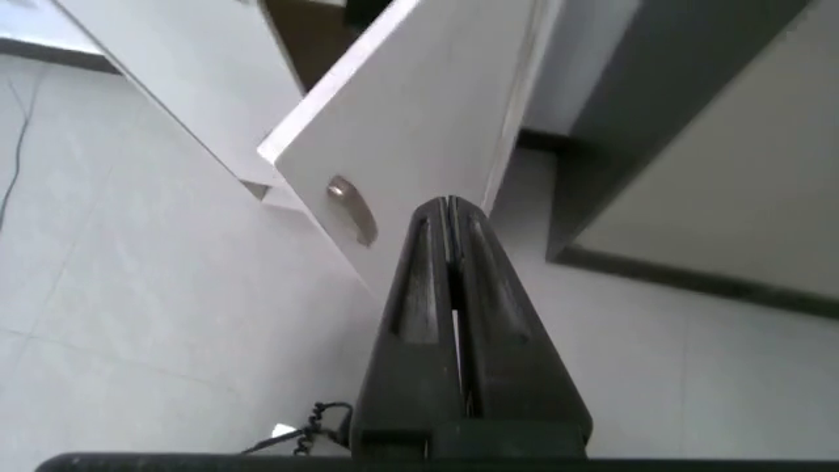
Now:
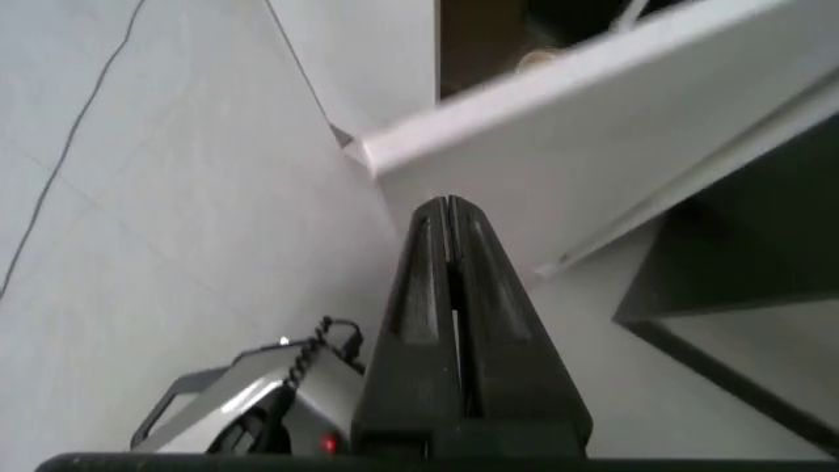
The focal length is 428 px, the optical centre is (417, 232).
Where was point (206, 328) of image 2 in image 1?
[185, 412]
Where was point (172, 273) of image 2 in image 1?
[134, 373]
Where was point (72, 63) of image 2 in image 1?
out of view
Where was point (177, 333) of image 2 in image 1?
[157, 428]
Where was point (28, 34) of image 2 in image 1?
out of view
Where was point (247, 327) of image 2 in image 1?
[224, 396]
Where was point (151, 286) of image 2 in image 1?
[116, 393]
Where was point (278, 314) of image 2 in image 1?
[250, 372]
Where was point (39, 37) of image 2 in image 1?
out of view
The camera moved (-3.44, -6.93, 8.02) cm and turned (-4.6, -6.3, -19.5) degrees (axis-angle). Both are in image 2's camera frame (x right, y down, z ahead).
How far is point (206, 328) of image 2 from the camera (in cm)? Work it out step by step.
In image 1: (185, 412)
Lens distortion: small
With the camera's turn undone = (185, 412) rotated by (4.6, 6.3, 19.5) degrees = (209, 292)
Shift in y = 292 - 328 = -36 px
Pixels from centre = 292 - 232 = 60 px
Depth = (focal length * move down - pixels from centre * move ahead) / shift = (428 * (-6.93) - 60 * 8.02) / (-36) = (-2966.04 - 481.2) / (-36) = -3447.24 / (-36) = 95.8 cm
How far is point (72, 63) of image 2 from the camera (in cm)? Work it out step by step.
In image 1: out of view, so can't triangulate
Estimated depth ~ 107.5 cm
